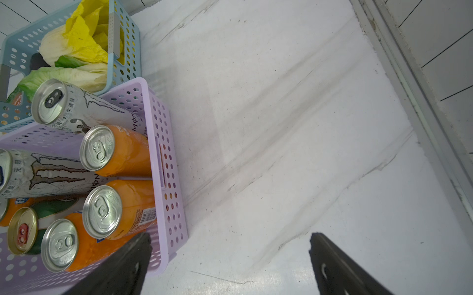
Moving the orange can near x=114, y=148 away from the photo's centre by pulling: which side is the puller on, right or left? left
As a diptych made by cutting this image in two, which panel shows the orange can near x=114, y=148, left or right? left
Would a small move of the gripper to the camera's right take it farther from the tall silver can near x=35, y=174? yes
